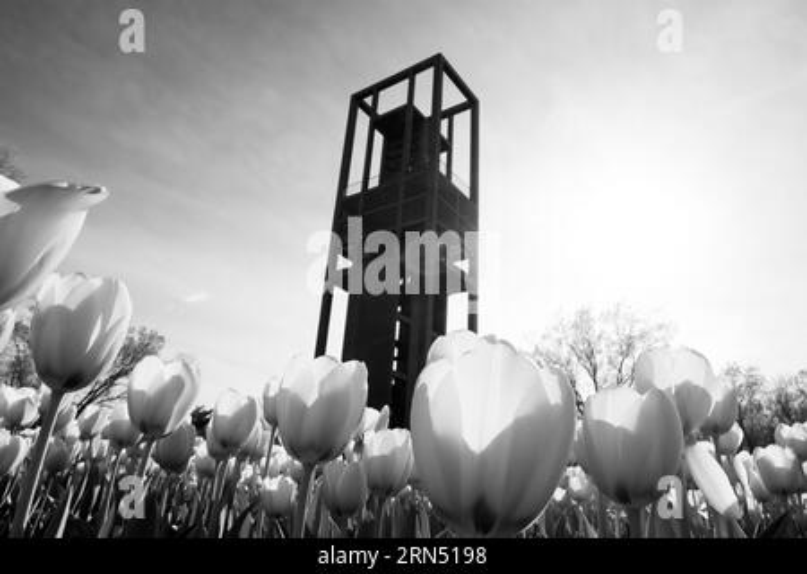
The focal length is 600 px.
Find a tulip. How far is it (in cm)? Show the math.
Position in the image: (490, 434)
Endpoints: (479, 338), (499, 535)
Size in pixels = sqrt((499 - 479)^2 + (535 - 338)^2) = 198 px
True size: about 6.8 cm
Distance from the camera = focal length * true size / size in pixels = 600 * 6.8 / 198 = 20.6 cm
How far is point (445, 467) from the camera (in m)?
0.209
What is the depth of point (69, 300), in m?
0.271
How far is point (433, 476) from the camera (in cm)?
21.0
